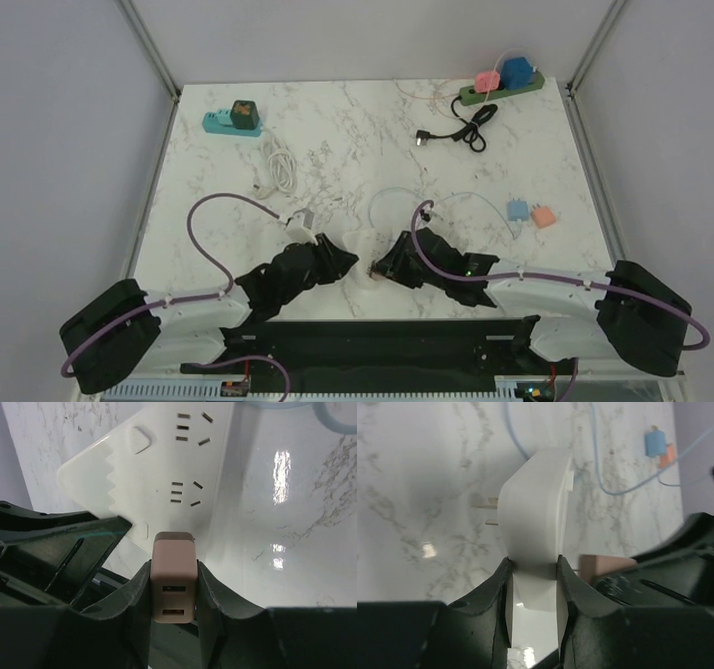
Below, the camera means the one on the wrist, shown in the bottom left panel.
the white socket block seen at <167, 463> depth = 14.2 cm
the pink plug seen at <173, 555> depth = 12.4 cm
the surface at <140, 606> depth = 7.8 cm
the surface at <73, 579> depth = 17.3 cm
